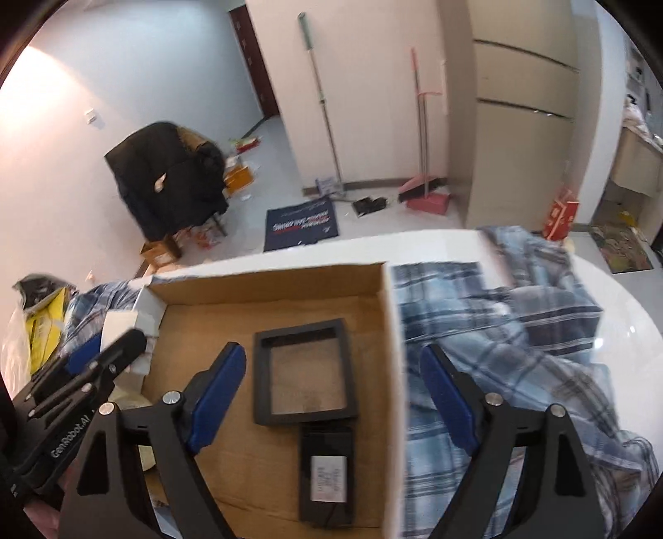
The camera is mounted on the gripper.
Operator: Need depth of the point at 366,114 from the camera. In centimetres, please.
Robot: 118.5 cm
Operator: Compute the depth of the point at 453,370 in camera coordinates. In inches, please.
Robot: 3.3 in
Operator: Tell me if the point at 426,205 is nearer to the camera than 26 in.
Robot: no
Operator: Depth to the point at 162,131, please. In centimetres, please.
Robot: 92.4 cm
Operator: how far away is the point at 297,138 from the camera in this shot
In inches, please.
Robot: 53.6 in
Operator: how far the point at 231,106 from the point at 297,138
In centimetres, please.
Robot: 225.9 cm
